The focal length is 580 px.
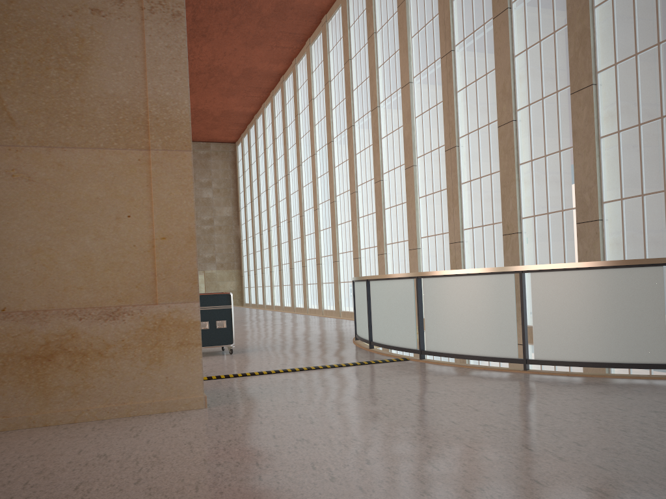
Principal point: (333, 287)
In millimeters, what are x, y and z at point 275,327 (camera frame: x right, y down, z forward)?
(-2316, 1609, 23157)

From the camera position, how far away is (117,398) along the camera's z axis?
751 cm

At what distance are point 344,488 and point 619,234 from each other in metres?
12.5

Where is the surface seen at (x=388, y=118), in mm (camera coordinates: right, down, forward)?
(2568, -7793, 26574)

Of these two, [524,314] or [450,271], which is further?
[450,271]

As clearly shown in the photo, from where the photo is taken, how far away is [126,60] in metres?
7.63

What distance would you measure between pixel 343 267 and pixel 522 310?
2360cm

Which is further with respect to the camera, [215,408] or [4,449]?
[215,408]

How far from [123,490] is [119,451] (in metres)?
1.25

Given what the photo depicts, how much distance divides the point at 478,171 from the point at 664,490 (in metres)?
17.0

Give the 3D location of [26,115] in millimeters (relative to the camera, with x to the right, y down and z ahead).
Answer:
(-3841, -2159, 7223)

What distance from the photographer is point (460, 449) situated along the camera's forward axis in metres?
5.42

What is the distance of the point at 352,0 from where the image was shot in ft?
98.4

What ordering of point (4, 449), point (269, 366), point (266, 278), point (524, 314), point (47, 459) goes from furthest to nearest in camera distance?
point (266, 278)
point (269, 366)
point (524, 314)
point (4, 449)
point (47, 459)

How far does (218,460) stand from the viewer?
5.41 m

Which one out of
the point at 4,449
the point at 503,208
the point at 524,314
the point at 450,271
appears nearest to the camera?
the point at 4,449

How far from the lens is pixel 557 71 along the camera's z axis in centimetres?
1619

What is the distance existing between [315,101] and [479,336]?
29.3m

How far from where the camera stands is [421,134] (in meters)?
23.7

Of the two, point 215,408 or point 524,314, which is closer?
point 215,408

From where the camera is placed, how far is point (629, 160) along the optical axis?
1404 cm

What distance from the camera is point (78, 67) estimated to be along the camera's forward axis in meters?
7.43

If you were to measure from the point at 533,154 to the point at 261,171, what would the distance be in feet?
121
